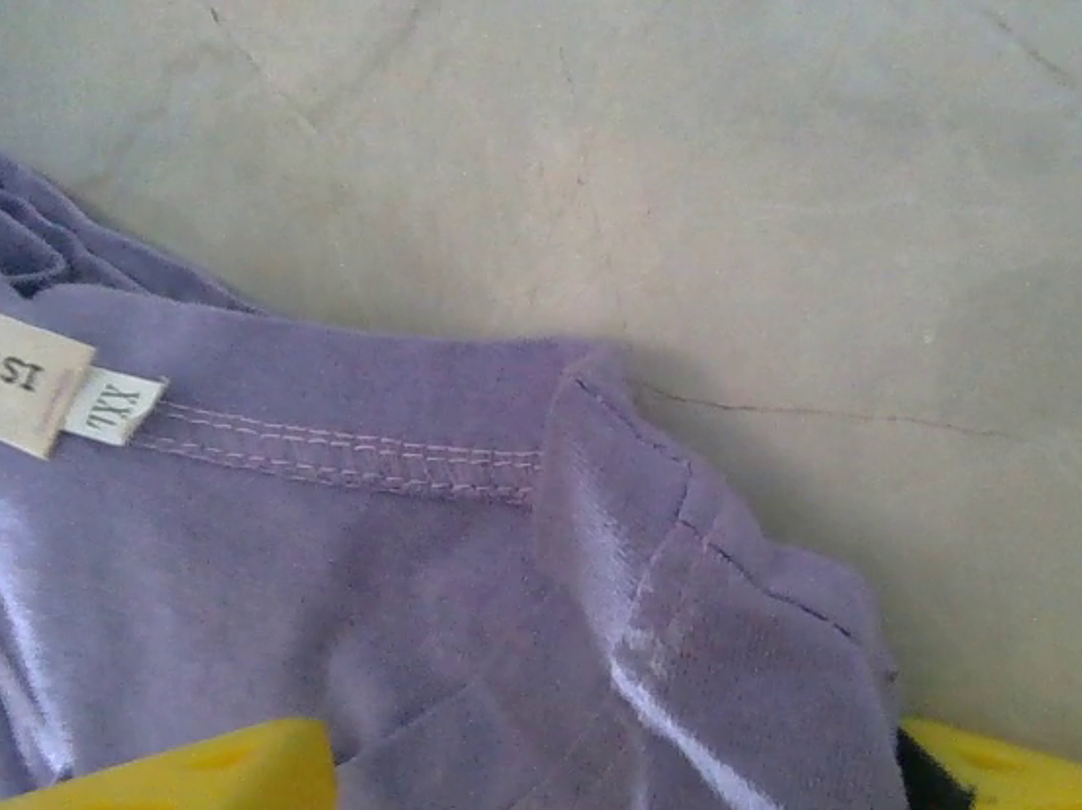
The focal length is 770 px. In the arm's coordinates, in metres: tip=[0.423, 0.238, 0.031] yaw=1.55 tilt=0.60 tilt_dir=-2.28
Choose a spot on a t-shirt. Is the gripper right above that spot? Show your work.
T-shirt: pixel (560, 644)
Spot straight below the gripper: (601, 762)
Gap right in the picture ≈ -0.003 m
Gap up in the picture ≈ 0.016 m
Picture right, in the arm's axes = (cos(yaw), sin(yaw)) = (cos(1.55), sin(1.55)) = (0.021, 1.000)
Picture up, in the arm's axes = (-sin(yaw), cos(yaw)) = (-1.000, 0.021)
Move = gap right × picture right + gap up × picture up = -0.003 × (0.021, 1.000) + 0.016 × (-1.000, 0.021) = (-0.016, -0.003) m
Target = tip + move = (0.423, 0.238) + (-0.016, -0.003) = (0.407, 0.235) m
Distance to move = √((-0.016)² + (-0.003)²) = 0.016 m
Lined up (within 0.02 m)? 0.016 < 0.02, so yes
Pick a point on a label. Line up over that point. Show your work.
Label: pixel (22, 376)
Spot straight below the gripper: (601, 762)
Gap right in the picture ≈ -0.091 m
Gap up in the picture ≈ 0.049 m
Picture right, in the arm's axes = (cos(yaw), sin(yaw)) = (cos(1.55), sin(1.55)) = (0.021, 1.000)
Picture up, in the arm's axes = (-sin(yaw), cos(yaw)) = (-1.000, 0.021)
Move = gap right × picture right + gap up × picture up = -0.091 × (0.021, 1.000) + 0.049 × (-1.000, 0.021) = (-0.051, -0.090) m
Target = tip + move = (0.423, 0.238) + (-0.051, -0.090) = (0.372, 0.148) m
Distance to move = √((-0.051)² + (-0.090)²) = 0.103 m
Lined up already (within 0.02 m)? 0.103 ≥ 0.02, so no
